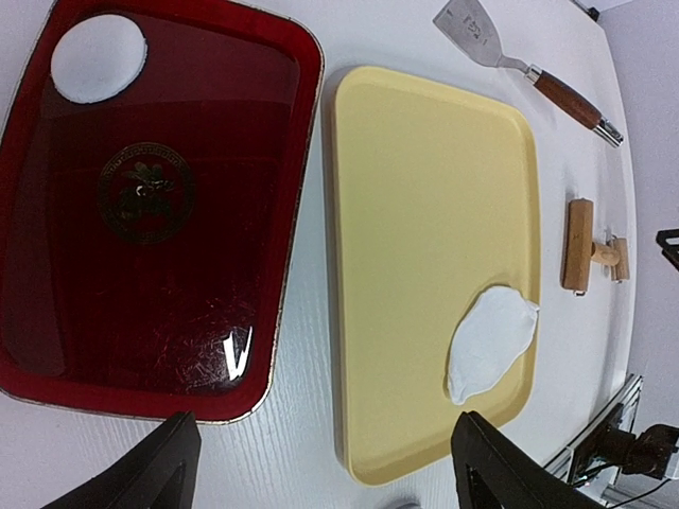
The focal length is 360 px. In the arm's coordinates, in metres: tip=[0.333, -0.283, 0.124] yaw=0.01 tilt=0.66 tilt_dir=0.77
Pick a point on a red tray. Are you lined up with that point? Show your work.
Red tray: pixel (160, 319)
Spot straight below the gripper: (229, 336)
Error right in the picture ≈ -0.040 m
Error up in the picture ≈ 0.012 m
Picture right, in the arm's axes = (cos(yaw), sin(yaw)) = (cos(0.01), sin(0.01)) = (1.000, 0.010)
Picture up, in the arm's axes = (-sin(yaw), cos(yaw)) = (-0.010, 1.000)
Move = error right * picture right + error up * picture up = -0.040 * (1.000, 0.010) + 0.012 * (-0.010, 1.000) = (-0.040, 0.012) m
New position = tip + move = (0.333, -0.283) + (-0.040, 0.012) = (0.293, -0.271) m
Length of the move = sqrt((-0.040)^2 + 0.012^2) = 0.042 m
Lined up (within 0.02 m)? 0.042 >= 0.02, so no
